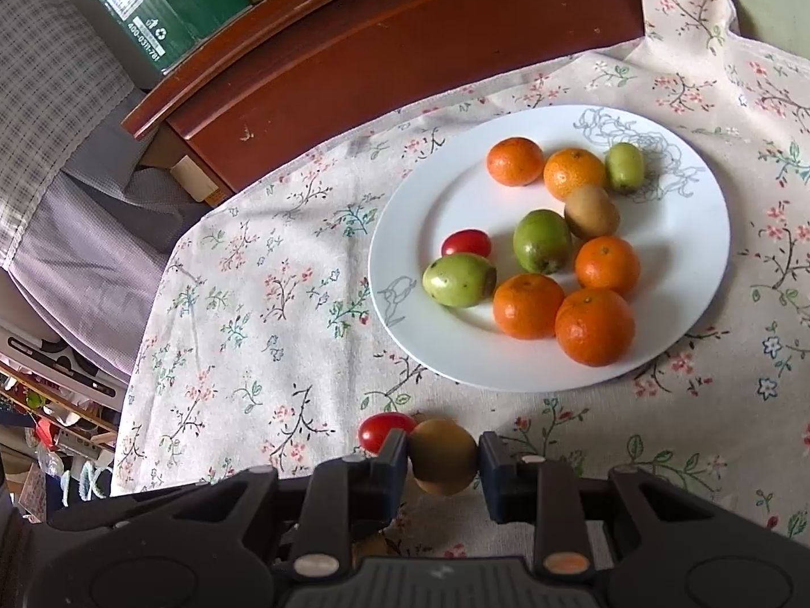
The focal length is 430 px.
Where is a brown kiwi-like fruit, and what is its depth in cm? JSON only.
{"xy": [590, 215], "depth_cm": 18.9}
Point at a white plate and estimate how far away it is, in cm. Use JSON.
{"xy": [676, 220], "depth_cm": 18.9}
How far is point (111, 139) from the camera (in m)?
0.42
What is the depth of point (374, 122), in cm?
33.3
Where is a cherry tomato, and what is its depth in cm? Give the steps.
Position in the image: (467, 240)
Edges: (444, 241), (491, 243)
Size in the image = sqrt((491 - 444)^2 + (243 - 241)^2) = 47 px
True size: about 2.5 cm
Depth = focal length * true size / size in the image = 430 * 2.5 / 47 = 22.9 cm
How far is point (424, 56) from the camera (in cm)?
28.4
